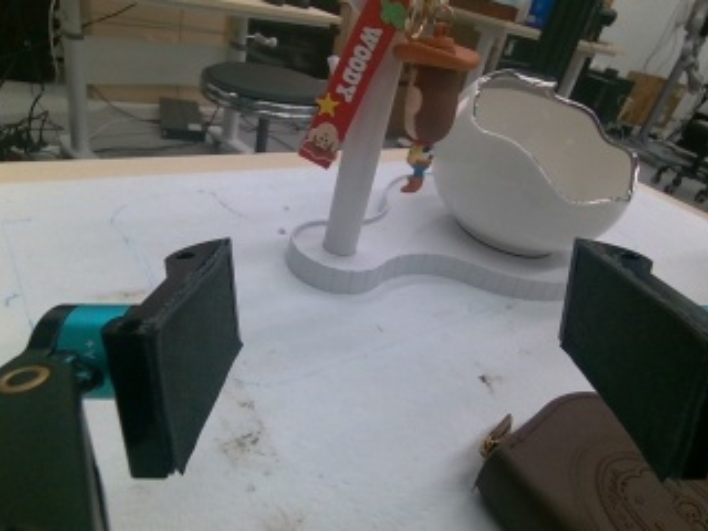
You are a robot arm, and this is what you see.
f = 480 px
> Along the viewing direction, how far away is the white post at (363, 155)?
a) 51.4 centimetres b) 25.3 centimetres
b
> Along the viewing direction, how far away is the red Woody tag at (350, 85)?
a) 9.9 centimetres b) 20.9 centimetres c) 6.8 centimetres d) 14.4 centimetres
b
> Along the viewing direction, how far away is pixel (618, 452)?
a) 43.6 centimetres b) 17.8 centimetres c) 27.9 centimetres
b
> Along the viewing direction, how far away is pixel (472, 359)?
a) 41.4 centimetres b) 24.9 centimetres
b
